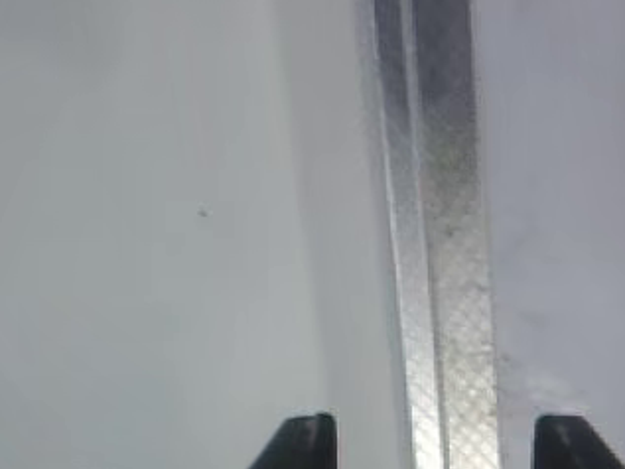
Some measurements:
> What is the distance between point (251, 261) and point (135, 148), measured point to point in inches? Leave out the unit.
1.1
> Along the viewing direction, how far away is point (251, 261) in inches? Leave out the unit.
6.9
> How far from the camera would you say point (95, 54) is in inches? Leave out the unit.
6.4
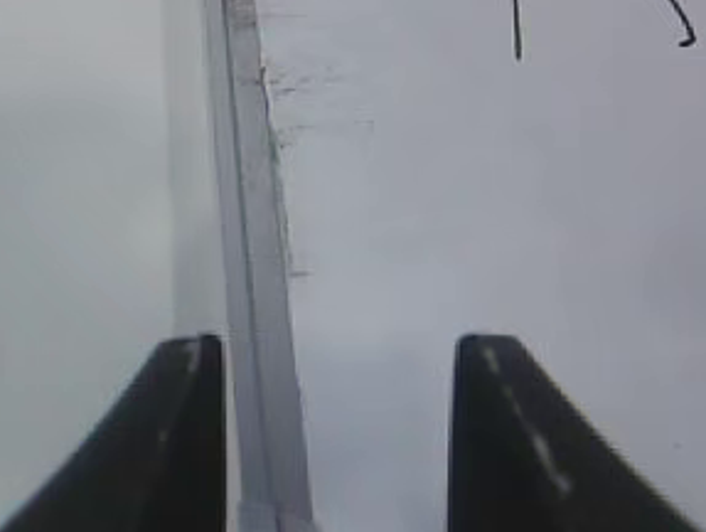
> What is the distance between point (318, 126) and point (11, 121), measured point to point in inches? Leave out the unit.
3.9
> Along the viewing direction, how far away is point (571, 82) in inches? Leave out the unit.
15.1
> How far from the camera would you say point (289, 232) is in inches? Leave out the unit.
14.0
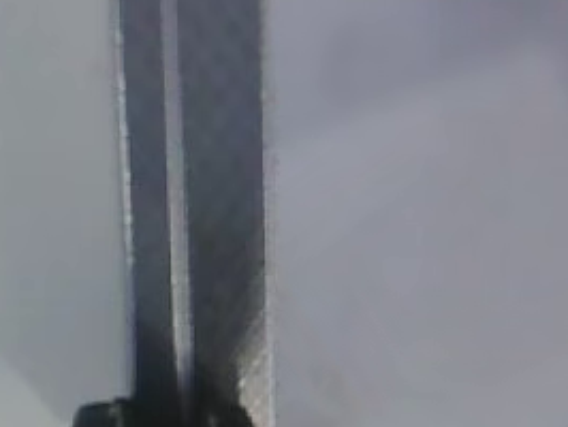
> What is the distance between point (250, 112) and point (295, 13), measured point to point in inches? Leave out the unit.
0.5
> Along the viewing direction, how far away is point (178, 37) in inches? Leave out the unit.
4.4
> How far from the camera would you say point (144, 13) is in inches? Leave out the unit.
4.4
